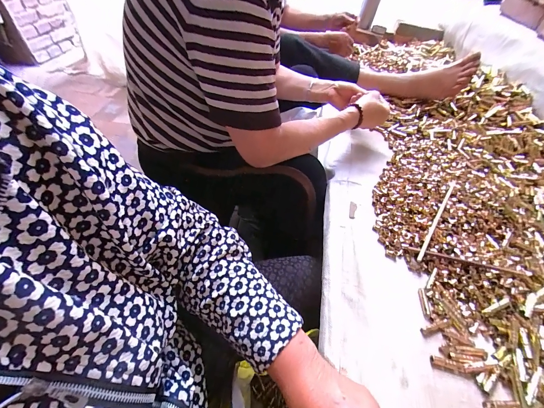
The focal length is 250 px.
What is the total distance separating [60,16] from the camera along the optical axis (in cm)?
178.1

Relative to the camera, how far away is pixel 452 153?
67.9 centimetres

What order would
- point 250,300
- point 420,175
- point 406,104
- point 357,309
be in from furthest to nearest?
point 406,104
point 420,175
point 357,309
point 250,300

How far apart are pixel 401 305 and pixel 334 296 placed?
0.10 meters

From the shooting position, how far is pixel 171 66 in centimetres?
45.5

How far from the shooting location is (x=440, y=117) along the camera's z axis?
2.697 ft

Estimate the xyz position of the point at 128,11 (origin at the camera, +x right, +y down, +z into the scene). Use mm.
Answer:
(-242, -324, 429)

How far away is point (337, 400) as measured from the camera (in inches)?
9.42

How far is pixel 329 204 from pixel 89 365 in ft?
1.38

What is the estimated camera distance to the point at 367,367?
0.32 meters

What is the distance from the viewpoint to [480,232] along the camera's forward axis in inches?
18.80

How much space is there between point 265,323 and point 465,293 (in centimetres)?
32.6

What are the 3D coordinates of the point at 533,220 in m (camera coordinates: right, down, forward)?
(0.541, 0.033, 0.526)

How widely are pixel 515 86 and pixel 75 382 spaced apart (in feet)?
4.14

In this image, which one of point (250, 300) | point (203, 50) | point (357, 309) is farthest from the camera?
point (203, 50)

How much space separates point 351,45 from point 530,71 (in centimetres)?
69.6

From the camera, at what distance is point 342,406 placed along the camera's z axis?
235mm

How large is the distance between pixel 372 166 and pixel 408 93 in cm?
46.0

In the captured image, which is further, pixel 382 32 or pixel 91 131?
pixel 382 32

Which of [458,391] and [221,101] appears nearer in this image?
[458,391]

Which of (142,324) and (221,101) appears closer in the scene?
(142,324)

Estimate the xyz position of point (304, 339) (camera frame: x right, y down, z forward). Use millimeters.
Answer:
(35, 148, 278)

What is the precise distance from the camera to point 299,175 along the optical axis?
1.631 ft
